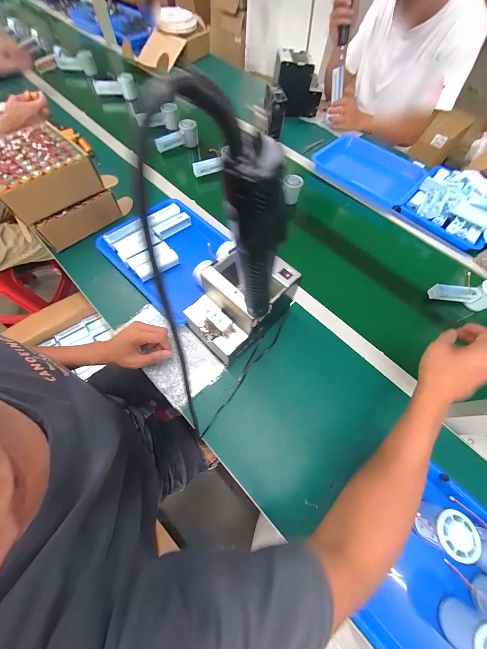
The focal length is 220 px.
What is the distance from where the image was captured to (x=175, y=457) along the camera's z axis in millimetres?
534

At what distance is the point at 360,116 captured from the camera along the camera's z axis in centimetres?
84.6

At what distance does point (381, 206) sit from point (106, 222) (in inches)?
32.35

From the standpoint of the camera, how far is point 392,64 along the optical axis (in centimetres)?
81.0

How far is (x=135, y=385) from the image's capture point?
643 millimetres

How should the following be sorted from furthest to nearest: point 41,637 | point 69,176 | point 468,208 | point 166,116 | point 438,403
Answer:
point 166,116 → point 468,208 → point 69,176 → point 438,403 → point 41,637

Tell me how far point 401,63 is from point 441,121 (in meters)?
1.12

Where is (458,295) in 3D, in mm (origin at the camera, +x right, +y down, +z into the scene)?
(513, -65, 529)

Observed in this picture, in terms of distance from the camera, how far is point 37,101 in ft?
2.34

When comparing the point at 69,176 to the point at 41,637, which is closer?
the point at 41,637

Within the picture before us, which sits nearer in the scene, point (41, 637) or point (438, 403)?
point (41, 637)

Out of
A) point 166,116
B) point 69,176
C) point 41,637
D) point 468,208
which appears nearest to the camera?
point 41,637

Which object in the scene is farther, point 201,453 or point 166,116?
point 166,116

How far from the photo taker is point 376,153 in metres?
0.81

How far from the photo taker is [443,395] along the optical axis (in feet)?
0.98

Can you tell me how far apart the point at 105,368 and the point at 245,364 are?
0.46 m

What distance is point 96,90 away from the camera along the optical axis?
92.7 cm

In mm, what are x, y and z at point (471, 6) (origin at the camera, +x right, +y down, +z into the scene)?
(638, -884, 645)

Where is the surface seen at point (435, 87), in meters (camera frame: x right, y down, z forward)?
(0.650, -0.797, 0.770)

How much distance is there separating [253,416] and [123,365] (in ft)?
0.88

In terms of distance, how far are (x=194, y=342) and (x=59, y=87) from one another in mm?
1439

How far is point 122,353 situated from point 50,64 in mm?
1454

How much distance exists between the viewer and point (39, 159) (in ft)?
1.50
